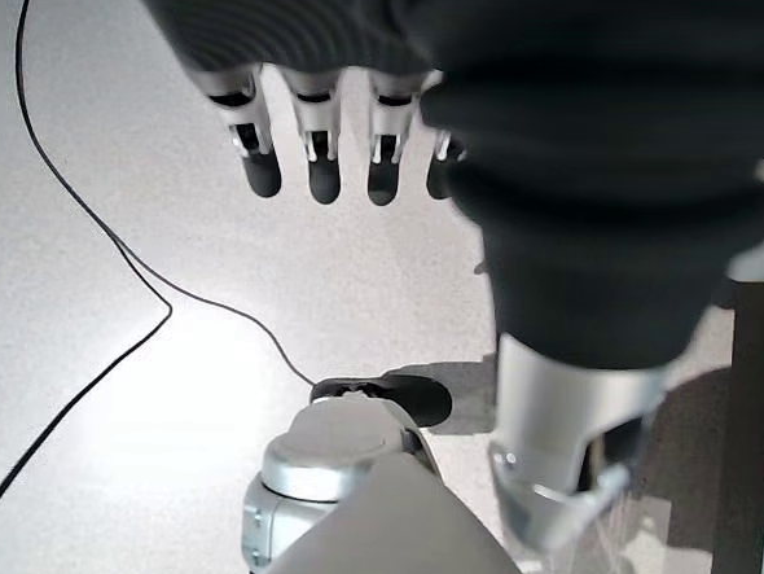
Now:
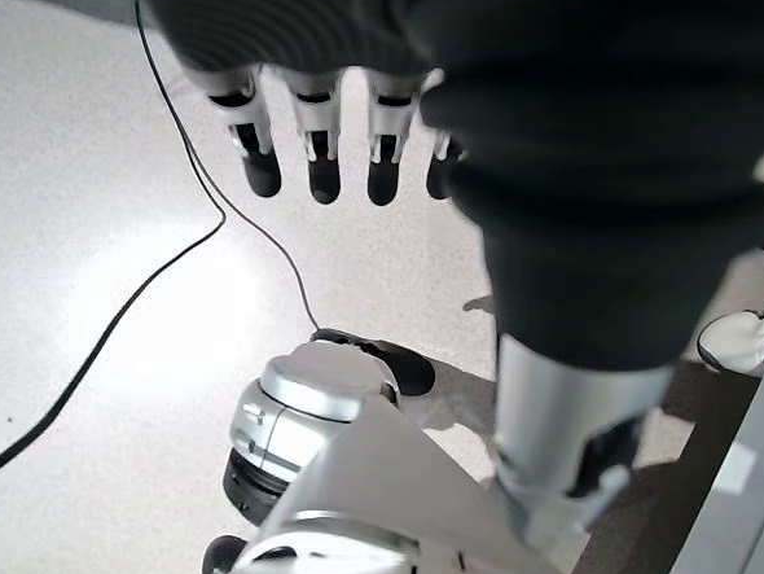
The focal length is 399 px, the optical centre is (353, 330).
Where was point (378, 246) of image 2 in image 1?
[347, 280]
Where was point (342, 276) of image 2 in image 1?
[320, 323]
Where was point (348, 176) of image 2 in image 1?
[293, 221]
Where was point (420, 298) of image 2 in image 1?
[407, 318]
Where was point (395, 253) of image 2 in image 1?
[366, 281]
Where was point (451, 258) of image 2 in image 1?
[425, 266]
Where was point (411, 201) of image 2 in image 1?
[364, 223]
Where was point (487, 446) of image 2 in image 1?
hidden
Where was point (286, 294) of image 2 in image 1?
[268, 362]
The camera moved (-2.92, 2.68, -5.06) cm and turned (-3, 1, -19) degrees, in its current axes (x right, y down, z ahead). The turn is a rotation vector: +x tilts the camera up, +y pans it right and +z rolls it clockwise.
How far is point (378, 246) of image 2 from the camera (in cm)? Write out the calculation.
Match in image 1: (347, 280)
Lens distortion: small
With the camera's turn undone = (347, 280) rotated by (3, -1, 19) degrees = (360, 259)
Shift in x = 360 - 378 = -18 px
Pixels from centre = 360 - 353 = 7 px
Depth = (focal length * move right - pixels from centre * move ahead) / shift = (399 * (-2.92) - 7 * (-5.06)) / (-18) = (-1165.08 - (-35.42)) / (-18) = -1129.66 / (-18) = 62.8 cm
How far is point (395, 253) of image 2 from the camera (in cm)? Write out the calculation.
Match in image 1: (366, 281)
Lens distortion: small
With the camera's turn undone = (366, 281) rotated by (3, -1, 19) degrees = (378, 266)
Shift in x = 378 - 395 = -17 px
Pixels from centre = 378 - 353 = 25 px
Depth = (focal length * move right - pixels from centre * move ahead) / shift = (399 * (-2.92) - 25 * (-5.06)) / (-17) = (-1165.08 - (-126.5)) / (-17) = -1038.58 / (-17) = 61.1 cm
